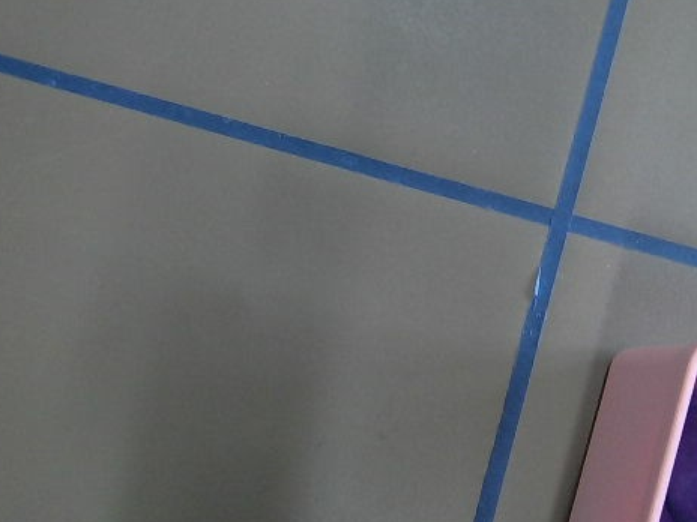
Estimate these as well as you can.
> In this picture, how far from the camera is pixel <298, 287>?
37.6 cm or so.
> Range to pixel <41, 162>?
It's roughly 37.9 cm from the lens.
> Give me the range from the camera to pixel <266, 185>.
Around 37.9 cm.
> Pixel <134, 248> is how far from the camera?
Estimated at 37.7 cm.
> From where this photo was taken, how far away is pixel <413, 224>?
I'd estimate 37.8 cm.
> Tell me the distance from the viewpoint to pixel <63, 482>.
I'd estimate 37.0 cm.
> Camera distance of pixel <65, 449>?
Depth: 37.1 cm.
